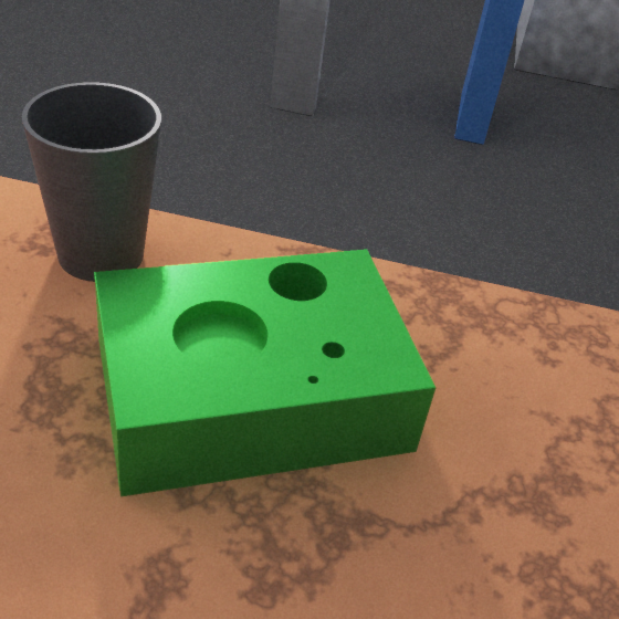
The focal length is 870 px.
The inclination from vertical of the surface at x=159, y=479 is 0 deg.
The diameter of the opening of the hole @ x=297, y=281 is 3 centimeters.
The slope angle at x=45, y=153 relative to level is 83 deg.
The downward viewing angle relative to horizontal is 42 deg.
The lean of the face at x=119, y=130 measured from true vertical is 7 deg.
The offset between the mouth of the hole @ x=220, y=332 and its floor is 1 centimeter.
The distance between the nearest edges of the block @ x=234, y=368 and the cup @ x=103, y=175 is 5 centimeters.
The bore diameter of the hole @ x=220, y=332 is 5 centimeters.
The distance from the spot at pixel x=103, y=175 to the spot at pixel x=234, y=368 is 15 centimeters.
